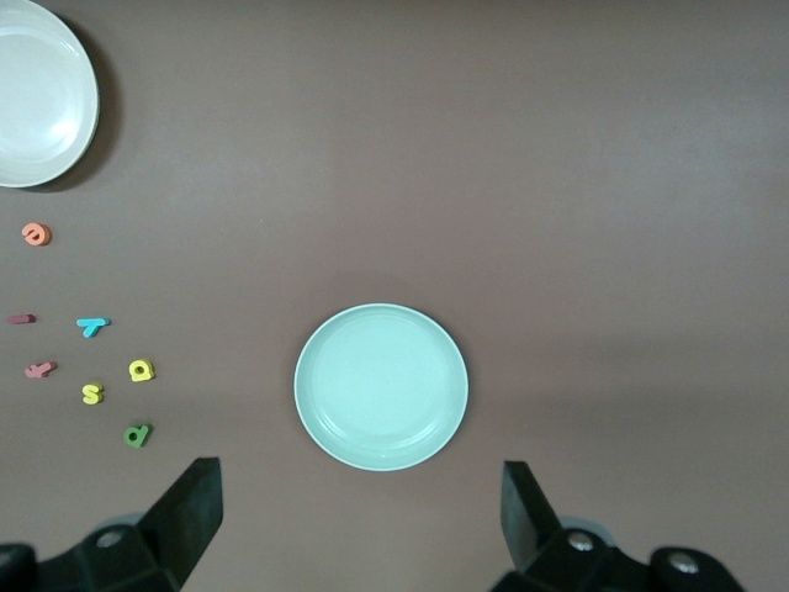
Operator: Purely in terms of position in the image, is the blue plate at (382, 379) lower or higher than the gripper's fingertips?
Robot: higher
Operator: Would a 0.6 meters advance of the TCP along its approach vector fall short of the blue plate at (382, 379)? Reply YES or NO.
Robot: NO
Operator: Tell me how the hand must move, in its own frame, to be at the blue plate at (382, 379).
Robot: 0.003 meters to the left, then 0.082 meters down, then 0.392 meters forward
